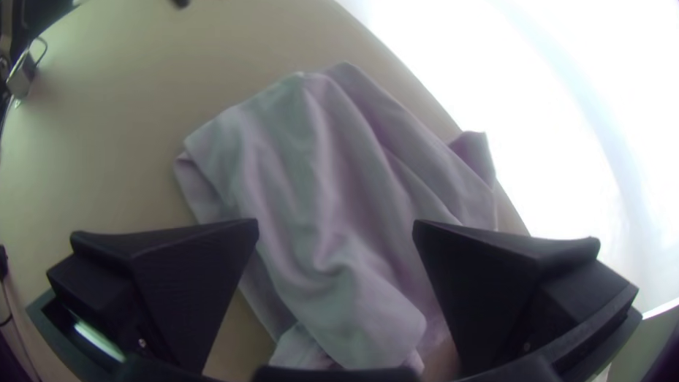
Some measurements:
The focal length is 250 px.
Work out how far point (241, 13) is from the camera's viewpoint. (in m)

0.312m

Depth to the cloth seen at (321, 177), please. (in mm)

171mm

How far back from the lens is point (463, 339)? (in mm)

68mm

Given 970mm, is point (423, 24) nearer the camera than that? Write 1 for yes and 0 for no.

1

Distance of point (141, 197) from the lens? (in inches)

7.5in

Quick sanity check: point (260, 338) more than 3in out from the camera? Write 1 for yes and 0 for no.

1

